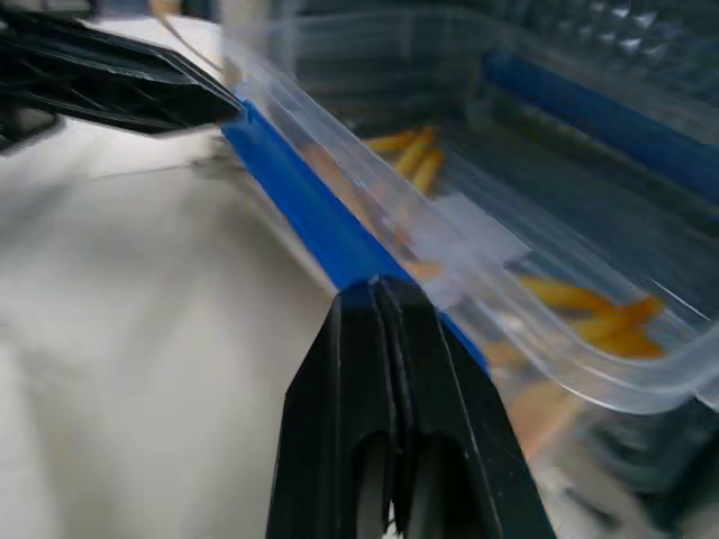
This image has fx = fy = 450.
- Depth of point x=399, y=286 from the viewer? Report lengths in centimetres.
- 8.3 cm.
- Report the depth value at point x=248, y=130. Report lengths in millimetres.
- 147 mm.
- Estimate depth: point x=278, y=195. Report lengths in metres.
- 0.148 m.
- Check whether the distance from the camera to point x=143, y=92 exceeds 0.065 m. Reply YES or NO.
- YES.
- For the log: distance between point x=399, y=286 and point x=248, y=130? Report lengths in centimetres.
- 9.2 cm.
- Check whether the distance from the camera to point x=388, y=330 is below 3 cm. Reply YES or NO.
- NO.
